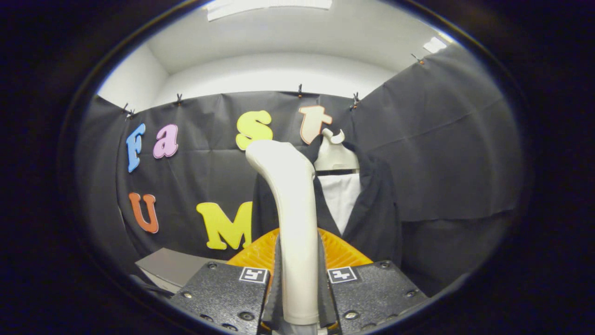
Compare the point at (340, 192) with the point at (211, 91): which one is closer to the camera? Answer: point at (340, 192)
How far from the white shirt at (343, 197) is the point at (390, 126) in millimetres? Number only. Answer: 480
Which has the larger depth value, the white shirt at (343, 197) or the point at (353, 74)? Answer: point at (353, 74)
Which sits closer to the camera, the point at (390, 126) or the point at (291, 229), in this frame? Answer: point at (291, 229)
